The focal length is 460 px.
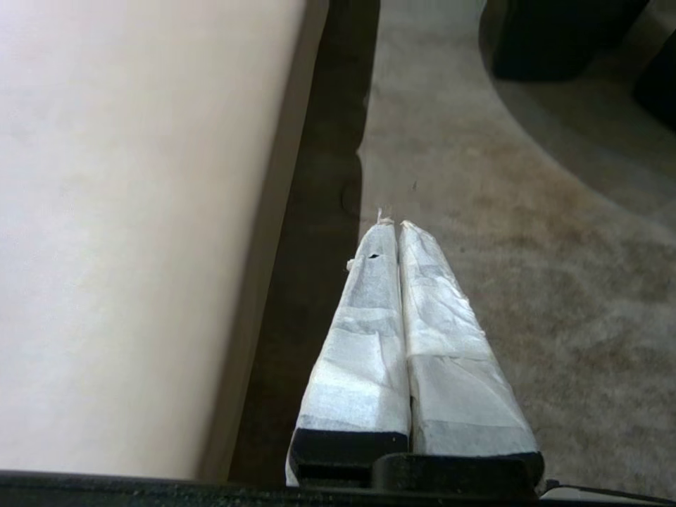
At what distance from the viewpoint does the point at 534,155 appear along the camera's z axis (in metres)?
1.01

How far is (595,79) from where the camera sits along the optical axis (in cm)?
116.1

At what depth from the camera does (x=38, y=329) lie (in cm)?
28.2

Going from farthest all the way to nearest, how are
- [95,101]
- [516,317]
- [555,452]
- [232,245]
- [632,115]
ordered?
[632,115], [516,317], [555,452], [95,101], [232,245]

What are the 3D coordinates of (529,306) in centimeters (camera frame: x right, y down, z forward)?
(34.8, 9.7, 81.3)

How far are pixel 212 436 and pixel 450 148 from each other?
0.85 meters

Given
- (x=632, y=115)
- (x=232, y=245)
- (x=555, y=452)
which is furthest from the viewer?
(x=632, y=115)

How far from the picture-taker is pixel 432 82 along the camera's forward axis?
3.615 feet

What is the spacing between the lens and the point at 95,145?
1.157ft

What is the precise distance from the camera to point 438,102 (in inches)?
42.07

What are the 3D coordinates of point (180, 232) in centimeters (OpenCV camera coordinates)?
(-11.2, -1.5, 32.9)

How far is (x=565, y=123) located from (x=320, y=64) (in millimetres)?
602

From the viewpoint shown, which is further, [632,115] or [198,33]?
[632,115]

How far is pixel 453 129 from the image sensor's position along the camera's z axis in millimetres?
1027

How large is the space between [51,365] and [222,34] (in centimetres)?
32.8

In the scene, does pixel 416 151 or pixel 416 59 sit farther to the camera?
pixel 416 59

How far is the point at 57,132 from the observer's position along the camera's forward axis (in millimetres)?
354

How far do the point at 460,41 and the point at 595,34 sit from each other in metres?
0.33

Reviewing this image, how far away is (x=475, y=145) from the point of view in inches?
39.64

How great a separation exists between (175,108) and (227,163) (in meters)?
0.07

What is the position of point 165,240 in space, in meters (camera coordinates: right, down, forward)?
(-0.121, -0.009, 0.324)

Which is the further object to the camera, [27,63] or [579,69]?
[579,69]

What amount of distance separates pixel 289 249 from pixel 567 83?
863 mm
